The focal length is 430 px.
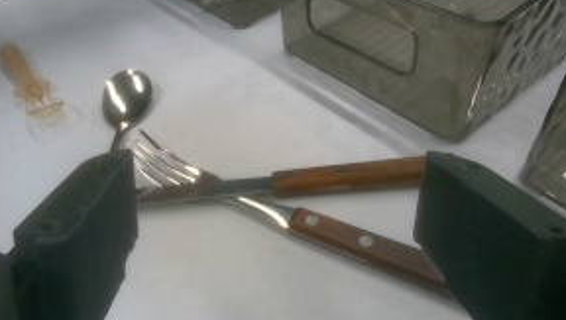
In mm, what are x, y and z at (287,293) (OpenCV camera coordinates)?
(2, 60, 195)

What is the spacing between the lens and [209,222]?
0.223m

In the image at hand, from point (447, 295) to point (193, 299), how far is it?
11.0cm

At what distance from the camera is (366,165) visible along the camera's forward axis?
0.230 meters

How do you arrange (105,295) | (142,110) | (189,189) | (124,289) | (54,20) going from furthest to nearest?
(54,20) → (142,110) → (189,189) → (124,289) → (105,295)

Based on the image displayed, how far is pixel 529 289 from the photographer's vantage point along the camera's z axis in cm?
7.3

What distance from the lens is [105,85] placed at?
315 mm

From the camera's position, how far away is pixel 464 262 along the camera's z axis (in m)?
0.089

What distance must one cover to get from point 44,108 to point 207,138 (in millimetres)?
134

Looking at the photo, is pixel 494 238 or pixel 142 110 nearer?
pixel 494 238

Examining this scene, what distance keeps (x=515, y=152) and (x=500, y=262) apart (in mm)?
191

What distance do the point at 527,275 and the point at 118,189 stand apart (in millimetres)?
75

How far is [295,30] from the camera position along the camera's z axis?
30.4 cm

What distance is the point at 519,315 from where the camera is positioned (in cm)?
7.5

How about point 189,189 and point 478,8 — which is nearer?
point 189,189

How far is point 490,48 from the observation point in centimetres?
20.9

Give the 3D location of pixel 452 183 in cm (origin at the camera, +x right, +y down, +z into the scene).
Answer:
(3.4, 0.5, 9.1)

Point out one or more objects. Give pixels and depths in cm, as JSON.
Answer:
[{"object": "desk", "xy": [215, 108], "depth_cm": 28.7}, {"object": "spoon", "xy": [124, 97], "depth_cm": 28.7}, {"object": "fork", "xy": [189, 171], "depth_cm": 24.7}]
